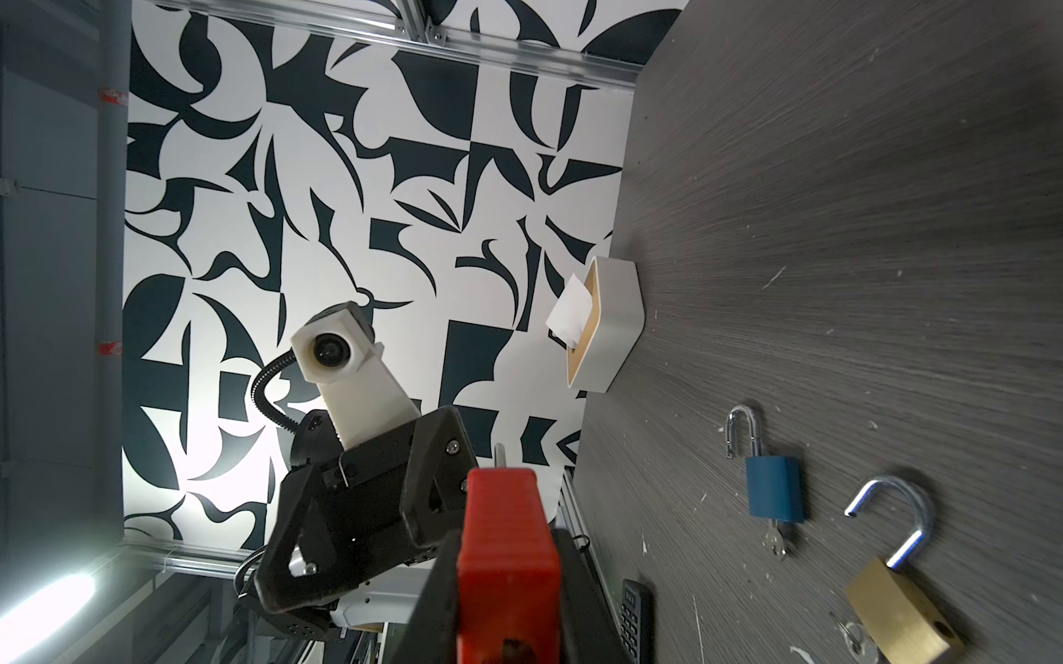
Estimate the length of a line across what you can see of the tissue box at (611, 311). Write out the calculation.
Actual size ≈ 19.5 cm
Edges: (591, 391), (625, 260)
Apparent size = √((625 − 591)² + (391 − 260)²) = 135 px
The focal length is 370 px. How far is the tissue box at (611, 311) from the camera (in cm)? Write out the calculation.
Depth = focal length × actual size / apparent size = 370 × 19.5 / 135 = 53.4 cm
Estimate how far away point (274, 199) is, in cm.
72.2
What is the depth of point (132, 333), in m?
0.74
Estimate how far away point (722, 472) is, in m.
0.29
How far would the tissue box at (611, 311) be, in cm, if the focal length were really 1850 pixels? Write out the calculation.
Depth = focal length × actual size / apparent size = 1850 × 19.5 / 135 = 267.2 cm
